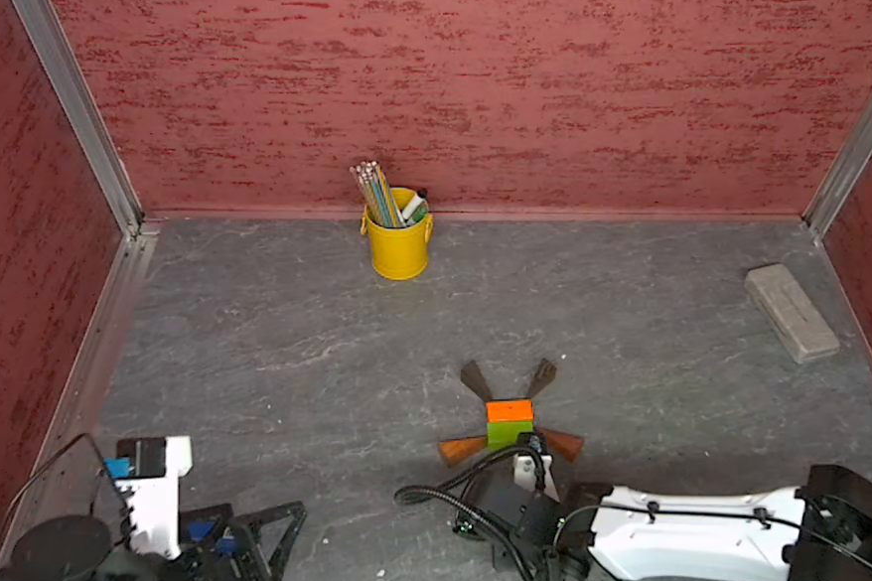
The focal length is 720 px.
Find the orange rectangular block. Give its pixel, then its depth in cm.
(498, 410), 97.0 cm
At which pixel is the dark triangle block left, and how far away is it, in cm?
(472, 373), 101.3 cm
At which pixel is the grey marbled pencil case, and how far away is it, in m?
(783, 302), 1.086 m
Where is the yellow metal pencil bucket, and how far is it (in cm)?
(399, 253), 111.9 cm
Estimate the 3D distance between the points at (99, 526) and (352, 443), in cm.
50.7
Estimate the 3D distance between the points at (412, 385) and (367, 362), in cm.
7.8
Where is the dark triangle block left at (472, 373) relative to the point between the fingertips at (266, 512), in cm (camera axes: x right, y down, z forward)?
19.7, -7.7, 37.6
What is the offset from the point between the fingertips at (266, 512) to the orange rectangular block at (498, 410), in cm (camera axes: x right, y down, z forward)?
23.0, -3.3, 33.2
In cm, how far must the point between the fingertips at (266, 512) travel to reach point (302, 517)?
5.0
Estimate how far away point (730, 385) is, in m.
1.03
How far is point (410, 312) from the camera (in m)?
1.11
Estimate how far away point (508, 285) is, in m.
1.14
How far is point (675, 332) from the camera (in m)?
1.09
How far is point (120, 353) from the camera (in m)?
1.06
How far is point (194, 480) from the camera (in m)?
0.93
